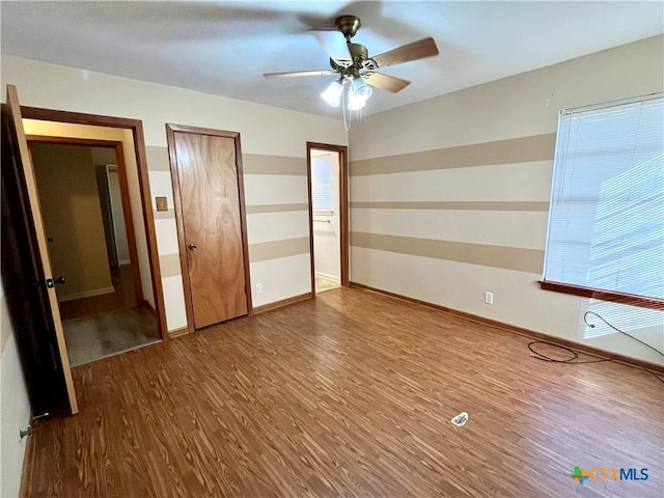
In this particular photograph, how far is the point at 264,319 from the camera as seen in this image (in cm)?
366

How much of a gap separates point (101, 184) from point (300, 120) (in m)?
4.77

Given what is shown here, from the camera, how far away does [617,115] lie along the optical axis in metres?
2.40

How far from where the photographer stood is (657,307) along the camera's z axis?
7.66 feet

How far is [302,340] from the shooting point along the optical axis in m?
3.08

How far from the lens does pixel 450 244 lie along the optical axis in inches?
139

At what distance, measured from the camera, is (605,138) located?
247 centimetres

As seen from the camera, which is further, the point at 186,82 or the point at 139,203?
the point at 139,203

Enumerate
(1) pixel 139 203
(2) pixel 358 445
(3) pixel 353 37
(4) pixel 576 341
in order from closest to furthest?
1. (2) pixel 358 445
2. (3) pixel 353 37
3. (4) pixel 576 341
4. (1) pixel 139 203

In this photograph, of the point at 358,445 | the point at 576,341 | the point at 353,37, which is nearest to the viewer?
the point at 358,445

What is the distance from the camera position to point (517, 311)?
312 cm

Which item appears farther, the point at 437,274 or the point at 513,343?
the point at 437,274

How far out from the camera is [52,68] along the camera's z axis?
2.36 meters

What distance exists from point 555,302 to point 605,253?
1.88 ft

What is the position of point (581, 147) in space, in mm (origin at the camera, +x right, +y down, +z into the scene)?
(2095, -849, 2588)

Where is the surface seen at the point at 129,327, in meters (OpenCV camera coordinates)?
(-2.27, 0.88, 3.44)

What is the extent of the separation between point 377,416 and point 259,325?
186 cm

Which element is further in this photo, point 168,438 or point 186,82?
point 186,82

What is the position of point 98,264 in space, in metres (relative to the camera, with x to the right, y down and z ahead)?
(-3.49, 0.22, 4.59)

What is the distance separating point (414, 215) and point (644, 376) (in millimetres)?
2445

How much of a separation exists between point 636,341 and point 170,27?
408 centimetres

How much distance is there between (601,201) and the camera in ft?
8.34

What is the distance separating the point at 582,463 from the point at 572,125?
8.19ft
